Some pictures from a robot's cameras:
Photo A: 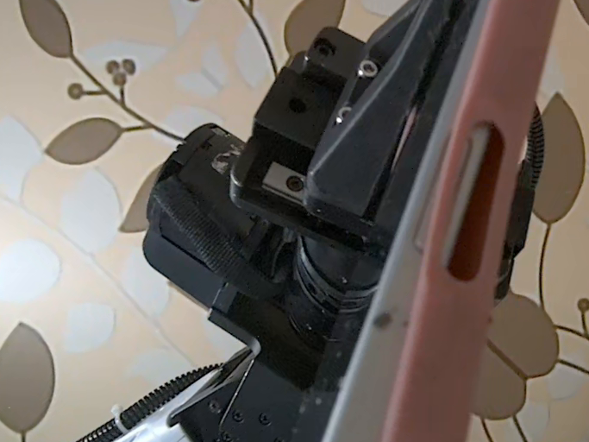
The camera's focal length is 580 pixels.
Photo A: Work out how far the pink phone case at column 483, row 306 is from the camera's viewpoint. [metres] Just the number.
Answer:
0.076
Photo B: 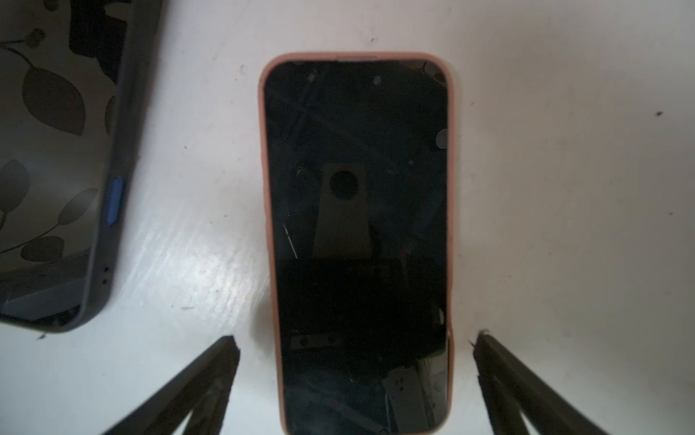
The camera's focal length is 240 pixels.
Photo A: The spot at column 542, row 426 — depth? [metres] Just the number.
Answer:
0.671
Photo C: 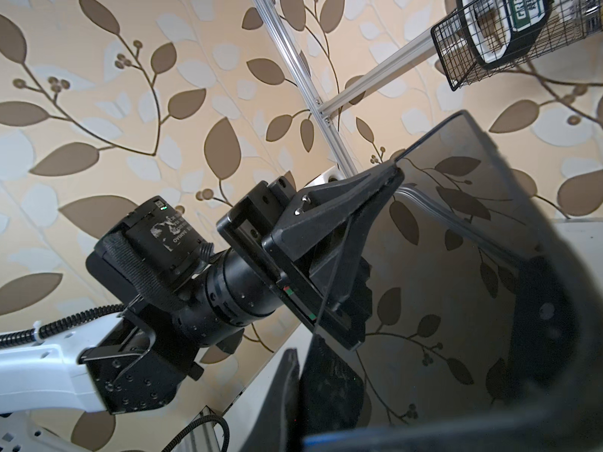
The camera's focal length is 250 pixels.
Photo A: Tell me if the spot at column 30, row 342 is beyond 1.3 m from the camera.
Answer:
no
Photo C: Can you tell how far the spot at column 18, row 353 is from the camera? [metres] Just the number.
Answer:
0.220
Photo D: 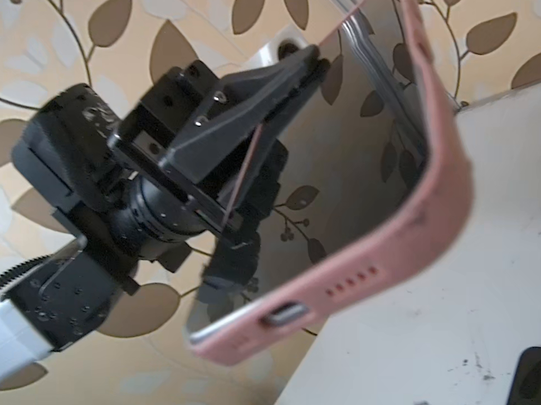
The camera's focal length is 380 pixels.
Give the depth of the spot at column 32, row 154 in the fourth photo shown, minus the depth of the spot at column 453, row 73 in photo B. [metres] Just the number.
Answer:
0.154
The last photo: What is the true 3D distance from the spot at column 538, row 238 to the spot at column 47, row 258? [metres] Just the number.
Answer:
0.483
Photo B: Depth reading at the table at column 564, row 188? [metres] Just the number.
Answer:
0.113
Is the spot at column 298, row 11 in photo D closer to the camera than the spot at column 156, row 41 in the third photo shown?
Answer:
no
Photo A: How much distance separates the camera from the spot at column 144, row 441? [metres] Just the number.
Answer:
0.336
